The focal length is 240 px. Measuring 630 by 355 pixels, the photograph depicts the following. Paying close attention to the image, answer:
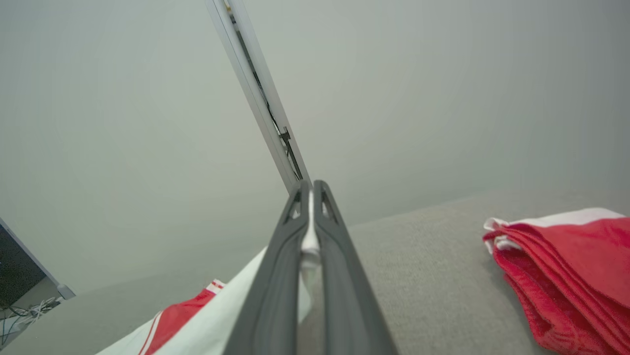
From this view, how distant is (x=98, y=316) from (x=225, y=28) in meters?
0.634

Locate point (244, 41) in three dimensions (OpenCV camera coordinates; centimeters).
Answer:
(-16.0, -31.0, 55.9)

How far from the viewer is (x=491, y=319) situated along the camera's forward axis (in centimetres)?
19.6

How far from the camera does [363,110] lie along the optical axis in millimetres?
597

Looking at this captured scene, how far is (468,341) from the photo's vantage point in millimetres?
188

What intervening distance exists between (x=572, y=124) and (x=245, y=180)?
840 millimetres

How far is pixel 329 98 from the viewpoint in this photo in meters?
0.594

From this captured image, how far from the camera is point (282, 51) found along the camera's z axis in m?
0.563

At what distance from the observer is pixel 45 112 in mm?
638

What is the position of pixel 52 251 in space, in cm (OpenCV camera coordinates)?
(-92.8, 27.4, 81.0)

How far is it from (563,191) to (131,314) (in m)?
0.687

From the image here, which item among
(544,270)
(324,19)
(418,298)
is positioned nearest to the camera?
(544,270)

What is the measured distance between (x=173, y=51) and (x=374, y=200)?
2.096ft

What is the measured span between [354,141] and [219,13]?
1.409 ft

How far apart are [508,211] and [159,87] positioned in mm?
757

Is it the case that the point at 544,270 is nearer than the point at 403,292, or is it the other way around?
the point at 544,270

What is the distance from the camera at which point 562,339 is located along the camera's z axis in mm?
146

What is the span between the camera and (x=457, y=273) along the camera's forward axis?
0.246 meters

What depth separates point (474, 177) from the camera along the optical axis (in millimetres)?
628

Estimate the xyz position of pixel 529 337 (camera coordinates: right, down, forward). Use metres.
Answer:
(0.167, 0.126, 0.175)

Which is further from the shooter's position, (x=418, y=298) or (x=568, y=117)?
(x=568, y=117)

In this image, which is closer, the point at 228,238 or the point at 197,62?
the point at 197,62

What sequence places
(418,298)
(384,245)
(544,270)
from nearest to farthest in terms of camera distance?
(544,270)
(418,298)
(384,245)
